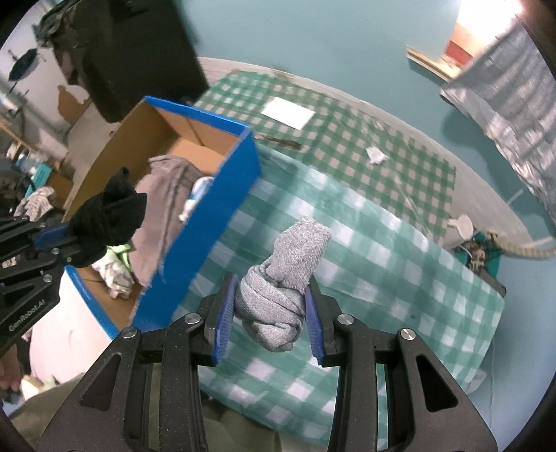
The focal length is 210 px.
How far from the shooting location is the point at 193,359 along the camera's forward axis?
0.189 ft

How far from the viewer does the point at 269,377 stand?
25.3 cm

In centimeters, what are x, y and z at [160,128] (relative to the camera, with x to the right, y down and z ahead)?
(-20.7, -18.5, 34.1)

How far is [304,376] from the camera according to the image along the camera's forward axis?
249 mm

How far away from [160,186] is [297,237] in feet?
0.81

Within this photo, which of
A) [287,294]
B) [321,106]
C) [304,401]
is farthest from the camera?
[321,106]

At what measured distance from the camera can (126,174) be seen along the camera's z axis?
4.60 inches

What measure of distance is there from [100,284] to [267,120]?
77.8cm

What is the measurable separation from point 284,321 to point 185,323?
1.85 inches

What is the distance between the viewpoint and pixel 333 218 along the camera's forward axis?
0.999 feet

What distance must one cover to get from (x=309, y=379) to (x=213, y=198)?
0.921 ft

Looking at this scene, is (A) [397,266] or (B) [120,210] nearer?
(B) [120,210]

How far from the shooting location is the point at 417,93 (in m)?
0.50

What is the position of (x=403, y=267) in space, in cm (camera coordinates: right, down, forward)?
(20.4, 6.4, 27.5)

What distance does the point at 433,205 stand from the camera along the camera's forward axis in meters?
0.61

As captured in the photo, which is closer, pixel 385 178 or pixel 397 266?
pixel 397 266

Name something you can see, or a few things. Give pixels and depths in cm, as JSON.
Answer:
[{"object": "green checked tablecloth", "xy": [382, 261], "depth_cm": 28.2}, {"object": "white paper", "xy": [288, 113], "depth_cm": 77.1}, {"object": "crumpled scrap", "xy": [377, 154], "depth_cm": 67.5}, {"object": "box", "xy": [222, 208], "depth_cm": 27.0}, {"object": "rolled grey sock", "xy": [288, 271], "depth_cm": 10.1}]

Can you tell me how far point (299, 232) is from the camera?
0.10 metres
